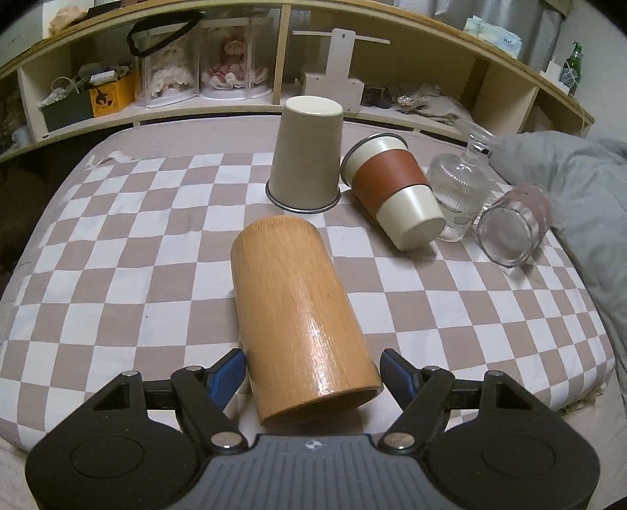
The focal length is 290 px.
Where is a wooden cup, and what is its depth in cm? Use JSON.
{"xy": [310, 363], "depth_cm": 12.4}
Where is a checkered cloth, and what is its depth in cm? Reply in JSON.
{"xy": [129, 284], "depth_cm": 22.2}
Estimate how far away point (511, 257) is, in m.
0.28
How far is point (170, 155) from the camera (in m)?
0.42
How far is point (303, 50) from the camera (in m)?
0.61
